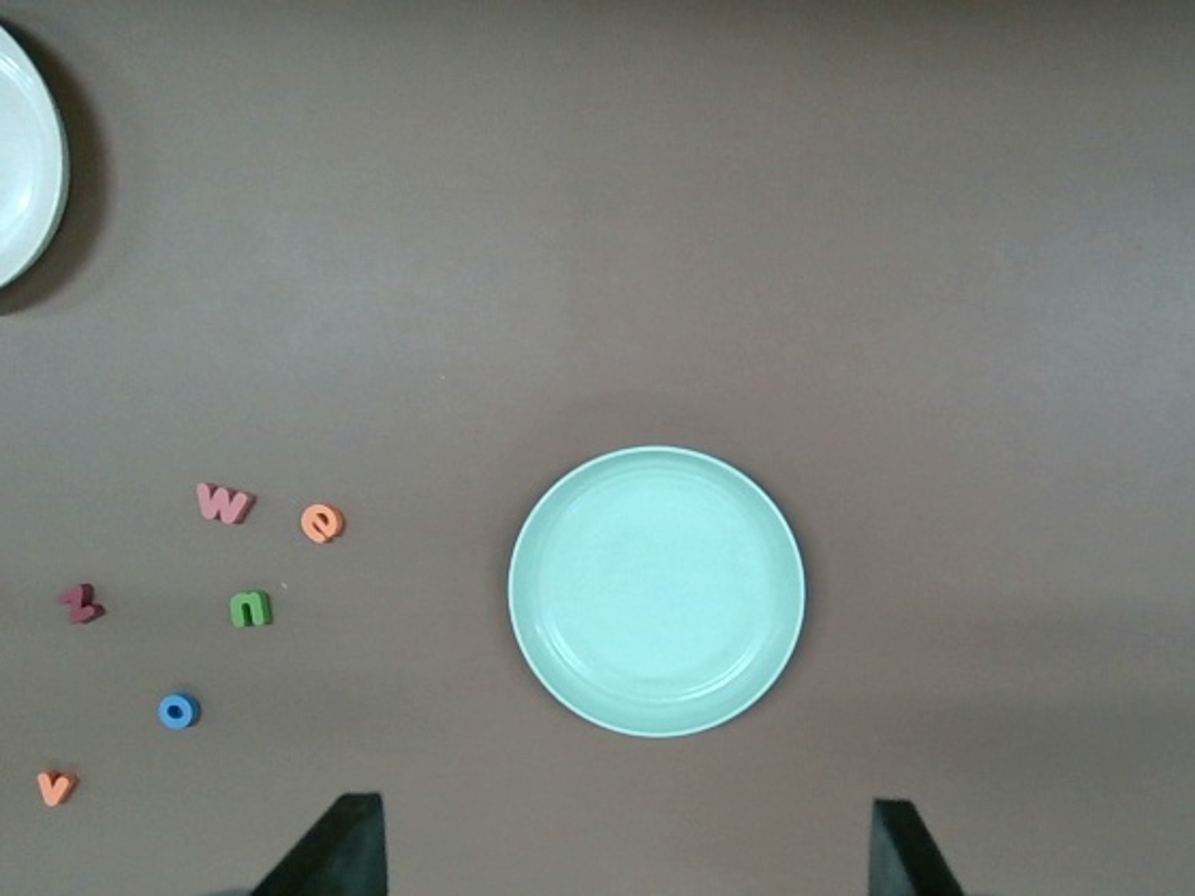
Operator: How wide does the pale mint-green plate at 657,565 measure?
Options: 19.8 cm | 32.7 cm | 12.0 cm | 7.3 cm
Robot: 19.8 cm
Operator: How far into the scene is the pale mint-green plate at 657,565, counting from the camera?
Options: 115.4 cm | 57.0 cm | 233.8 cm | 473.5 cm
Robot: 57.0 cm
